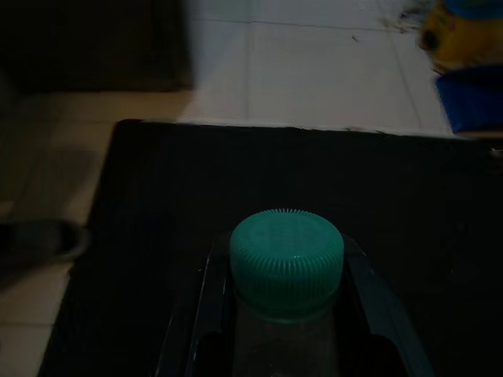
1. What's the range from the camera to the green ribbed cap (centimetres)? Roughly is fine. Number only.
6
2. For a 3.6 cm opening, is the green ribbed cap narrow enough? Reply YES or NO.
YES.
